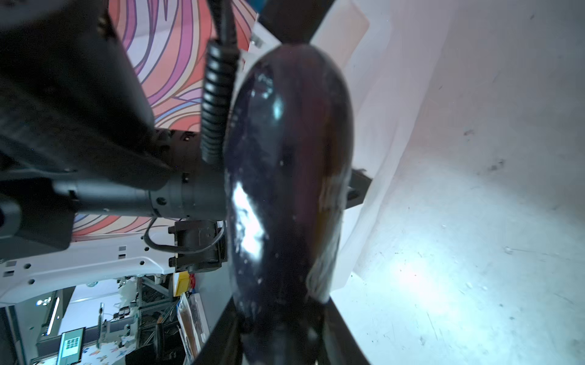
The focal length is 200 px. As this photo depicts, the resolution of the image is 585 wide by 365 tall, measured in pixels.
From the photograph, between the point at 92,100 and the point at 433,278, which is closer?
the point at 92,100

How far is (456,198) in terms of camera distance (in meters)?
0.169

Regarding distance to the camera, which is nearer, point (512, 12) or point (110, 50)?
point (110, 50)

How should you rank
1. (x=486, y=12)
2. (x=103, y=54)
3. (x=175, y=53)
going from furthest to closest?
(x=175, y=53) > (x=486, y=12) > (x=103, y=54)

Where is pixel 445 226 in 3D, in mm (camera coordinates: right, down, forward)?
(139, 35, 173)

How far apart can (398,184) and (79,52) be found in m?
0.234

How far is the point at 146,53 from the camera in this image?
17.85 inches

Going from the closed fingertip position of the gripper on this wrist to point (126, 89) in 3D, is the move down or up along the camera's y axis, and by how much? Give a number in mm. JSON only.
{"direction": "up", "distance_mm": 88}

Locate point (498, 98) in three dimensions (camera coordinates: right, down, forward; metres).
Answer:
(0.161, -0.058, 0.152)

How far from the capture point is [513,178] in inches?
5.67

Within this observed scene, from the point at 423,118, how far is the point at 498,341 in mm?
169

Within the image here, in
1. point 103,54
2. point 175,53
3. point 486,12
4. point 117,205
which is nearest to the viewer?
point 103,54

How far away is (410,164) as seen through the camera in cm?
19.8

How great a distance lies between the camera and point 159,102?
1.648ft

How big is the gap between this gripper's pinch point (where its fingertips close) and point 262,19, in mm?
122

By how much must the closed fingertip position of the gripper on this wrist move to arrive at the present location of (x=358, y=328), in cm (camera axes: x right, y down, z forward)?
(8.6, 10.4, 13.6)

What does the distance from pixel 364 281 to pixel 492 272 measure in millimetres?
109

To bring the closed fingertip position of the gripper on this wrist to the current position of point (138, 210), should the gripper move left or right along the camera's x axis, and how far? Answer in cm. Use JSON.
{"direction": "left", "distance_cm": 9.4}

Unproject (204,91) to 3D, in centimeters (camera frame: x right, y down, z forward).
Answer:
(-2.7, -3.0, 7.2)

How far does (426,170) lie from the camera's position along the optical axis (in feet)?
0.614

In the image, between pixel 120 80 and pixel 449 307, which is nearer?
pixel 120 80

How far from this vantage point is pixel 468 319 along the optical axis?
15.9cm

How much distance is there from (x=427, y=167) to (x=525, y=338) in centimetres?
12.4

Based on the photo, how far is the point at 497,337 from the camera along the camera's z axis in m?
0.146

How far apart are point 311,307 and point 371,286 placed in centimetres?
19.1

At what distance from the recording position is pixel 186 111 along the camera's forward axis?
1.772 feet
